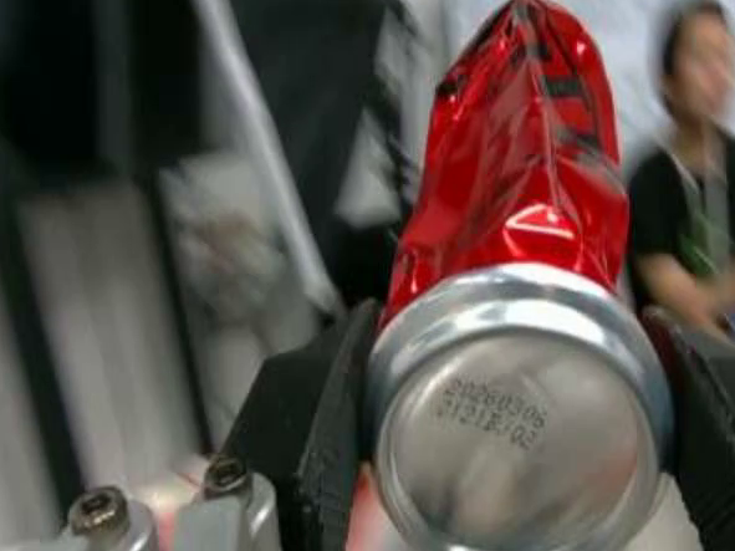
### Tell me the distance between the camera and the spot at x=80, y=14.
Around 90.2 cm.

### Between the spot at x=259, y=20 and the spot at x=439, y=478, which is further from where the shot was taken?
The spot at x=259, y=20.

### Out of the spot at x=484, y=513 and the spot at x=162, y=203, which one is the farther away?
The spot at x=162, y=203.

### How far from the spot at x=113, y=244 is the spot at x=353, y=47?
Around 52.8 cm.

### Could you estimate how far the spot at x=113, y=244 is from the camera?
Around 113.8 cm.

